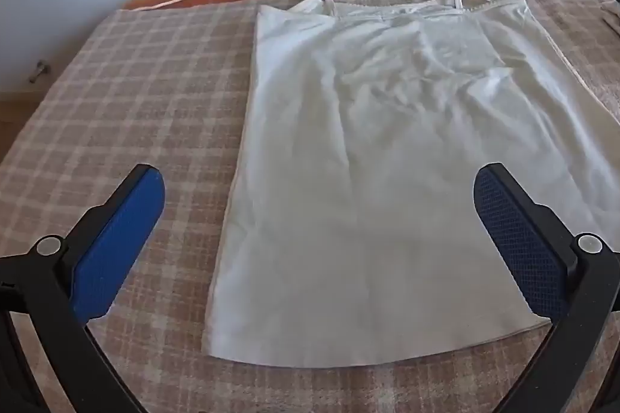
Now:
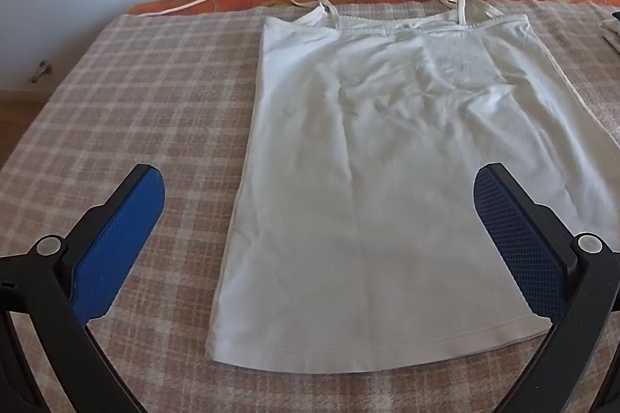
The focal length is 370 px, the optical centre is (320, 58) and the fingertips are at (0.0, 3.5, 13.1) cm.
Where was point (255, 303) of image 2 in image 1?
[252, 295]
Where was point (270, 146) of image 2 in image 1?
[266, 135]
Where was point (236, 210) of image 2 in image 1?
[231, 201]
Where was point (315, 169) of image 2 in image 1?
[312, 156]
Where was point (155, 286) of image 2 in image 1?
[151, 280]
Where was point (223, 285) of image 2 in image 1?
[219, 278]
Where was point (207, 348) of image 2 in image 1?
[204, 342]
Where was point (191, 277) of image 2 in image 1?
[186, 270]
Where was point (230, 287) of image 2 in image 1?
[226, 280]
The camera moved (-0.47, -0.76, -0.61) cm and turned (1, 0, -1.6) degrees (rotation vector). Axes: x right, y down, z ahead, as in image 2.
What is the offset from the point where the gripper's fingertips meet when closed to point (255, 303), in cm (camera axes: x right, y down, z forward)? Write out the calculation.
Same point in image 1: (252, 295)
Lens distortion: large, but it mostly cancels out here
Without the rotation = (252, 295) rotated by (-1, 0, 1.6) degrees = (244, 302)
Disparity in x = 244 - 255 = -11 px
Pixels from centre = 244 - 320 = -76 px
Depth = (focal length · move right - pixels from centre · move ahead) / disparity = (370 · (-0.47) - (-76) · (-0.61)) / (-11) = (-173.9 - 46.36) / (-11) = -220.26 / (-11) = 20.0 cm
Right of the camera ≈ -4.3 cm
Down from the camera ≈ 16.0 cm
Offset = (right, down, depth) - fingertips = (-4.3, 16.0, 20.0) - (0.0, 3.5, 13.1) = (-4.3, 12.5, 6.9) cm
Is that point where the fingertips would close? no
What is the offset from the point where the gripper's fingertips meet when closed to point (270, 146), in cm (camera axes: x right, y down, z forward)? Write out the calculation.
Same point in image 1: (266, 135)
Lens distortion: small
Without the rotation = (266, 135) rotated by (-1, 0, 1.6) degrees = (264, 140)
Disparity in x = 264 - 270 = -6 px, too small to triangulate
Estimated depth ≈ 31.5 cm
Right of the camera ≈ -4.3 cm
Down from the camera ≈ 7.7 cm
Offset = (right, down, depth) - fingertips = (-4.3, 7.7, 31.5) - (0.0, 3.5, 13.1) = (-4.3, 4.2, 18.4) cm
Is that point where the fingertips would close? no
